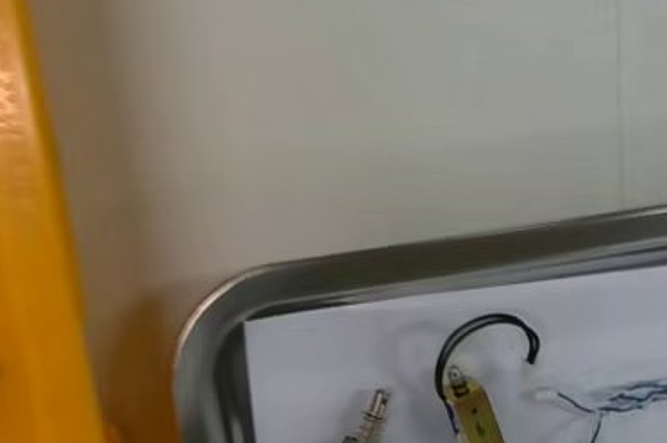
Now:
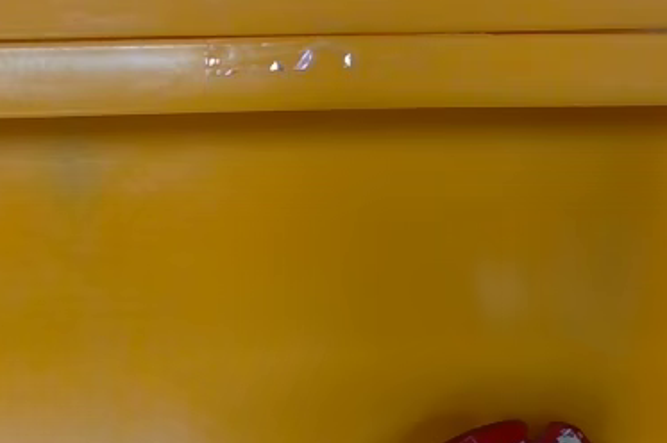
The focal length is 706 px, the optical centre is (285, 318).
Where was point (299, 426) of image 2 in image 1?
out of view
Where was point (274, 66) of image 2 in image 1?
out of view
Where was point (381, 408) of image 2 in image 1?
out of view
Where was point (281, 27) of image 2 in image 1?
out of view
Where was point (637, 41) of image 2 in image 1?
out of view
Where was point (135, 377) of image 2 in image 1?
out of view
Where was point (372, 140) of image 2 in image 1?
out of view
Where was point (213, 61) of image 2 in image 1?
out of view
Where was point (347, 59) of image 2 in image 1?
out of view
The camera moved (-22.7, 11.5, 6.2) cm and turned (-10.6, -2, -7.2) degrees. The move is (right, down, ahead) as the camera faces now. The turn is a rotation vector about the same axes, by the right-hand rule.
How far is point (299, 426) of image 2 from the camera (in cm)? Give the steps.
Match in image 1: out of view, so can't triangulate
Estimated depth ≈ 25.3 cm
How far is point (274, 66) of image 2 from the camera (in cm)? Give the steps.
Match in image 1: out of view, so can't triangulate
Estimated depth ≈ 15.0 cm
